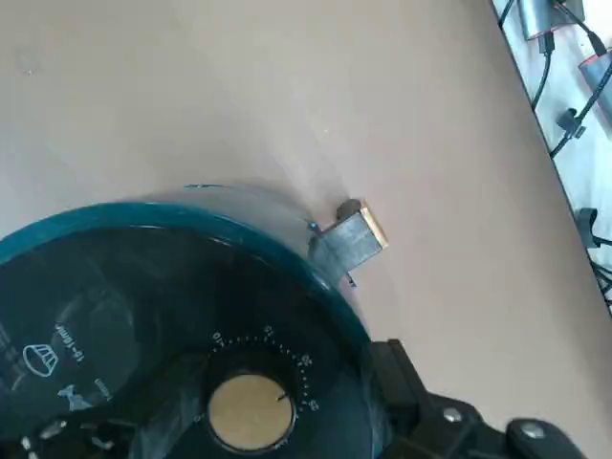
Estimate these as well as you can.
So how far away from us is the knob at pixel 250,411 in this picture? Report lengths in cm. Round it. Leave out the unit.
14
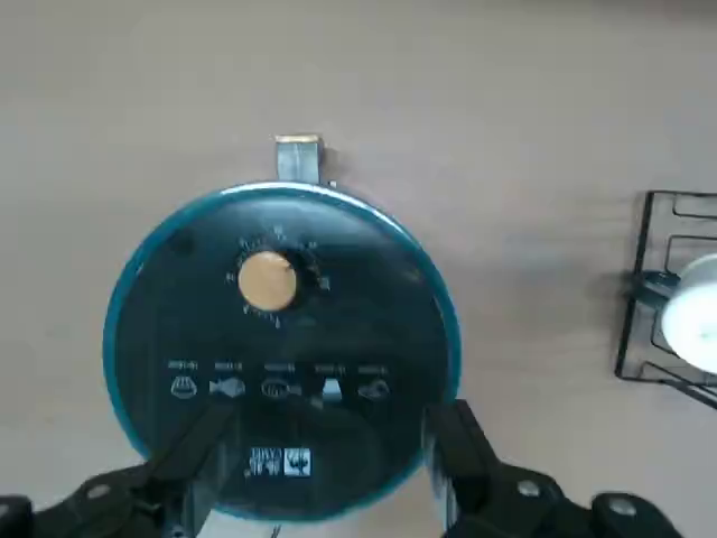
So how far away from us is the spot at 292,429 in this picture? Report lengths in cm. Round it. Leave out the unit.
26
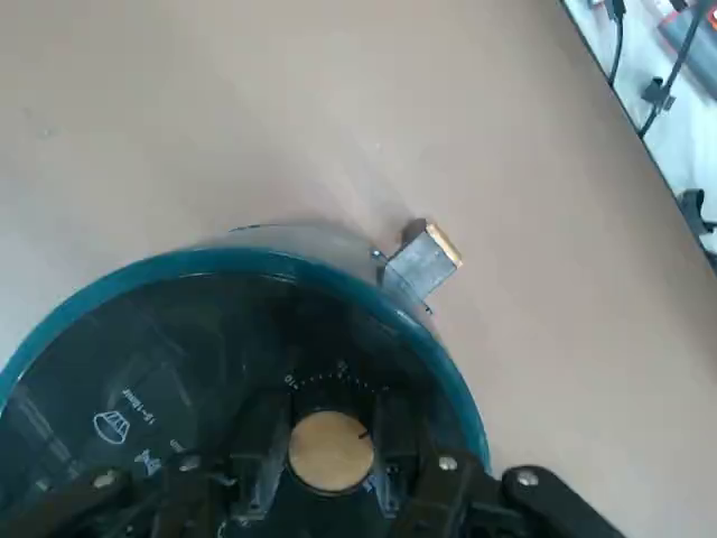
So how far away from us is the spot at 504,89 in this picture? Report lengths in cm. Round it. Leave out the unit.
41
